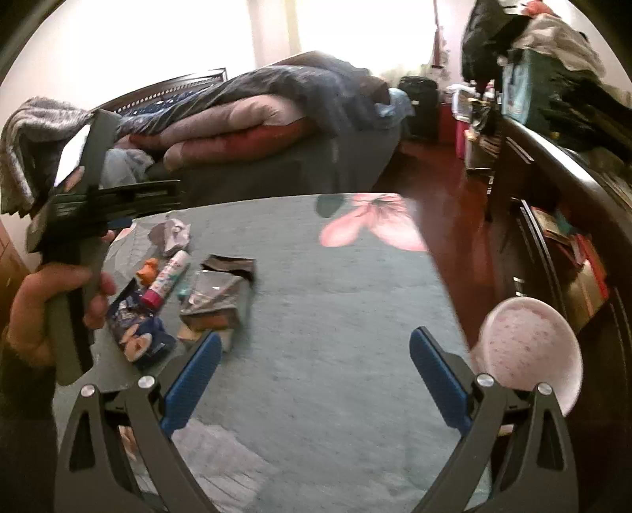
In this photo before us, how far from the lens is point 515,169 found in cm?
70.1

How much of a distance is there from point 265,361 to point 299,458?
0.292 feet

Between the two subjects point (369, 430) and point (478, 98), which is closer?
point (369, 430)

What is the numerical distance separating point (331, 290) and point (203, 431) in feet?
0.60

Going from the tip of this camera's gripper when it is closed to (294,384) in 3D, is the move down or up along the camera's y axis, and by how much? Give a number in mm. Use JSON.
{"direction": "down", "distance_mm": 61}

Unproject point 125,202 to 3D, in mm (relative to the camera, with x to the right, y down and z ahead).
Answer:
(-147, -46, 139)

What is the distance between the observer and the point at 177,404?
61 millimetres

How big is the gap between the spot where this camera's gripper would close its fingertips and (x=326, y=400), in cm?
7.8

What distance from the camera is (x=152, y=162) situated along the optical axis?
26.82 inches

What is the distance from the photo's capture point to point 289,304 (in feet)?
0.78

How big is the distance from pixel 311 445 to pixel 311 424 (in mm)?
17

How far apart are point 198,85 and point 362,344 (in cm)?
296.6

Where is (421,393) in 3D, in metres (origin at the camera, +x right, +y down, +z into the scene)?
(0.082, 0.103, 0.157)

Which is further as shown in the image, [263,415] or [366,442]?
[263,415]

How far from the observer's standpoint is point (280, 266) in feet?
0.92

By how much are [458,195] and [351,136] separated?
3.593ft

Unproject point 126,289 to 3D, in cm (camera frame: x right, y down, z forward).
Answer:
(-25.1, 3.6, 24.5)

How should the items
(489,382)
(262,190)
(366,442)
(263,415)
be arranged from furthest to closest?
(262,190), (263,415), (366,442), (489,382)

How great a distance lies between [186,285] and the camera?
0.27 metres

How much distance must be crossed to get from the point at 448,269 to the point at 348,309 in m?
0.93

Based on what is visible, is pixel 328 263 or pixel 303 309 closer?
pixel 303 309

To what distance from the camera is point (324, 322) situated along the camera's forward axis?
21.9cm

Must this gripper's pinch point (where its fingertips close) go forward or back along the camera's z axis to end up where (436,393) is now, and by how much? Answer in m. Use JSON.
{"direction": "back", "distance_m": 0.054}

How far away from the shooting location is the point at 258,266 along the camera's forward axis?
28.2cm

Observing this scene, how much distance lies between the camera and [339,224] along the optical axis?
330 millimetres

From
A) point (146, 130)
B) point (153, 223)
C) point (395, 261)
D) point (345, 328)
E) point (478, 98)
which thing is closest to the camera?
point (345, 328)

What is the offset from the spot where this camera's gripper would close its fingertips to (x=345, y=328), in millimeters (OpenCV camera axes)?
(25, 23, 83)
